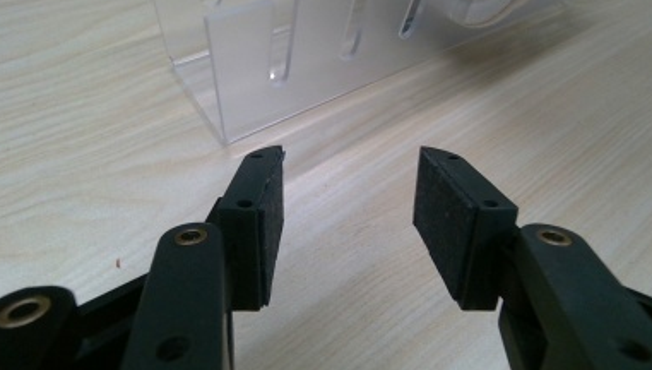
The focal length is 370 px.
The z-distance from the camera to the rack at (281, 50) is 16.5 centimetres.
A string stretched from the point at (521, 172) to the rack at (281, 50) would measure 13.9 centimetres.
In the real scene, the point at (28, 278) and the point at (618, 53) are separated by 37.3 centimetres, point to point.
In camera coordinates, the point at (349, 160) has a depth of 18.9 centimetres.
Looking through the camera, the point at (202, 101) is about 19.7 centimetres away.
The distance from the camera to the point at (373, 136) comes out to 20.0 centimetres.
